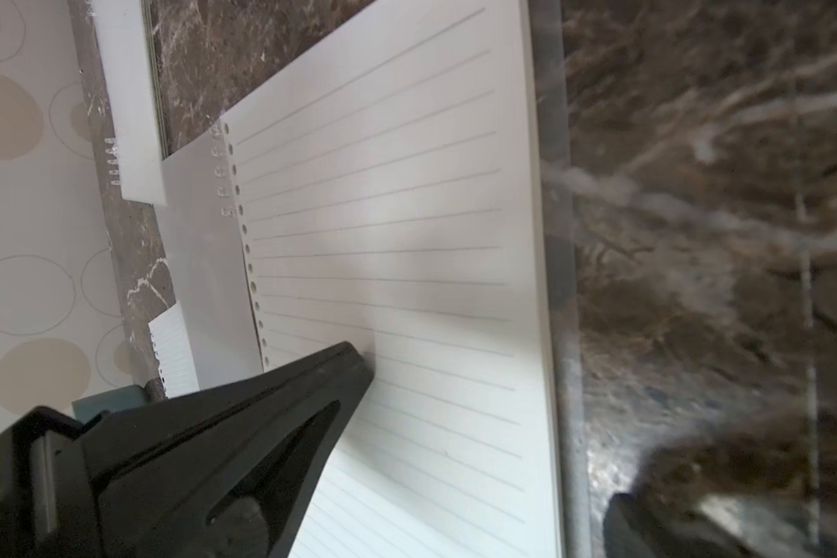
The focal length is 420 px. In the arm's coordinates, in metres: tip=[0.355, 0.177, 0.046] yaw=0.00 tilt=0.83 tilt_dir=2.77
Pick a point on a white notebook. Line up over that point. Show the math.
White notebook: at (381, 144)
Spot straight below the gripper: (521, 456)
Error right in the picture ≈ -0.057 m
Error up in the picture ≈ 0.082 m
Picture right, in the arm's axes = (cos(yaw), sin(yaw)) = (cos(0.00), sin(0.00)) = (1.000, 0.000)
Picture up, in the arm's axes = (-sin(yaw), cos(yaw)) = (0.000, 1.000)
Move = error right × picture right + error up × picture up = -0.057 × (1.000, 0.000) + 0.082 × (0.000, 1.000) = (-0.057, 0.082) m
Goal = tip + move = (0.355, 0.177) + (-0.057, 0.082) = (0.298, 0.259) m
Distance to move = √((-0.057)² + 0.082²) = 0.100 m
Lined up to begin with (within 0.02 m)? 0.100 ≥ 0.02, so no
